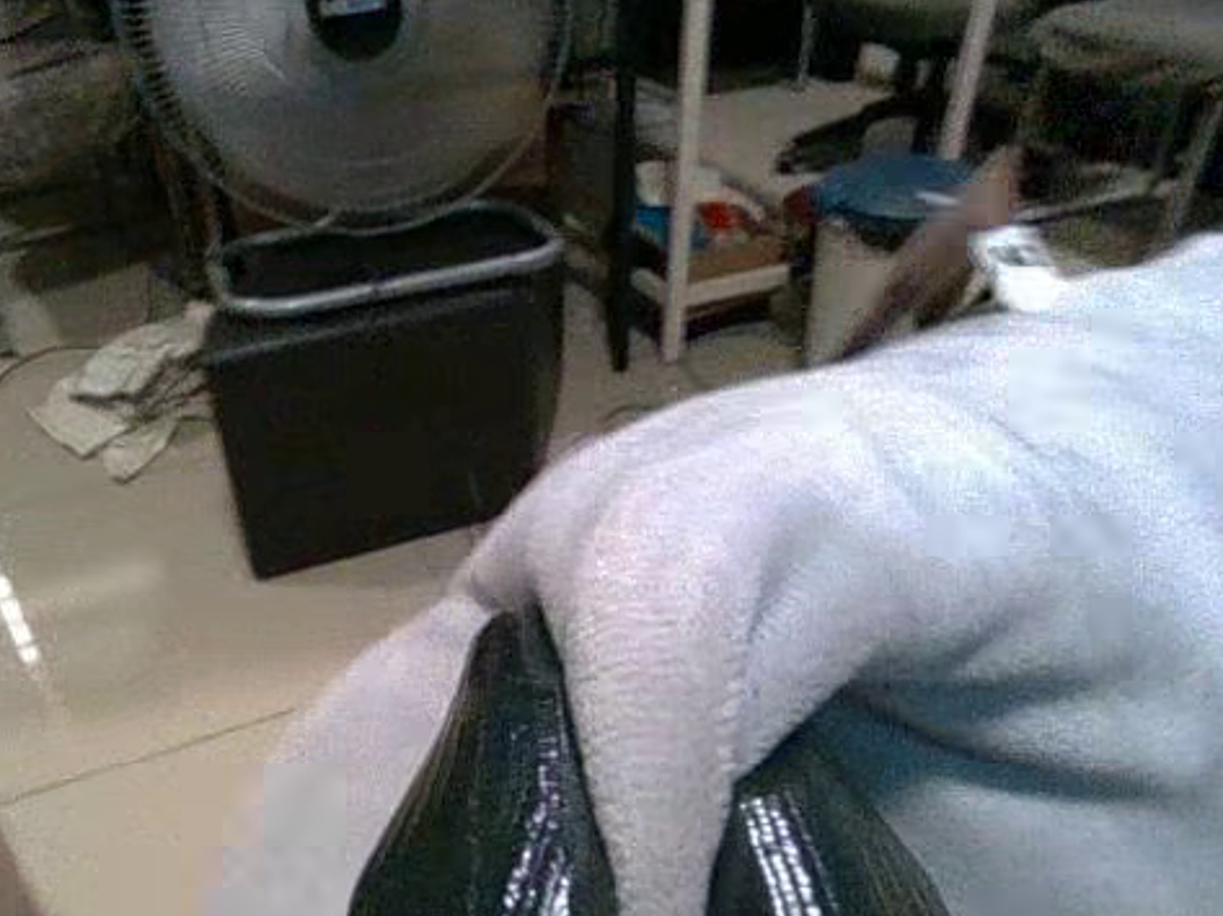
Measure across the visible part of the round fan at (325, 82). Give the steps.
Actual size: about 41.0 cm
Endpoints: (140, 82), (554, 82)
Size in pixels = 554 - 140 = 414 px
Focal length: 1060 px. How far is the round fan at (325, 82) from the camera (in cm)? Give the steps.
Depth = focal length * actual size / size in pixels = 1060 * 41.0 / 414 = 105.0 cm
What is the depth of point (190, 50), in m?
1.00
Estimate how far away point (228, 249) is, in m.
1.18
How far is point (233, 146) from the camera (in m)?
1.05
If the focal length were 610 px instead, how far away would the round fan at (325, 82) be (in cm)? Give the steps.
Depth = focal length * actual size / size in pixels = 610 * 41.0 / 414 = 60.4 cm
